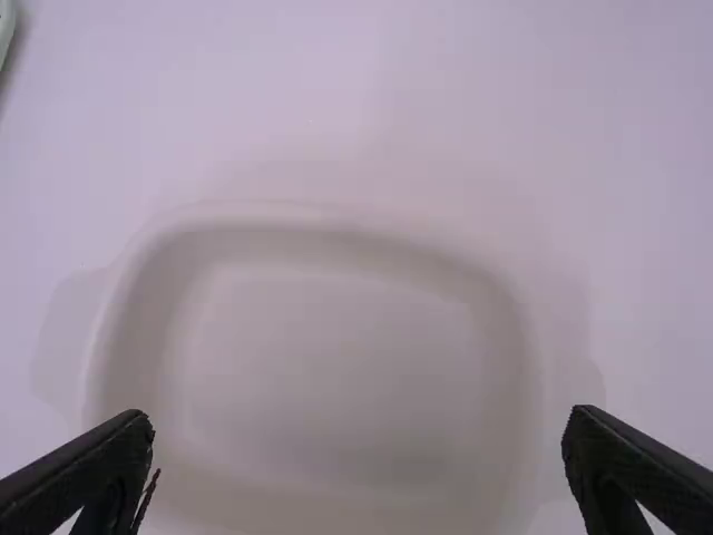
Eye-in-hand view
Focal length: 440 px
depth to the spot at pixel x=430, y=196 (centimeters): 23.8
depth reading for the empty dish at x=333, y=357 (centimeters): 21.8
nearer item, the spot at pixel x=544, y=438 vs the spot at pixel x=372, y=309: spot at pixel x=544, y=438
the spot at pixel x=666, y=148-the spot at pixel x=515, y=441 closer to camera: spot at pixel x=515, y=441
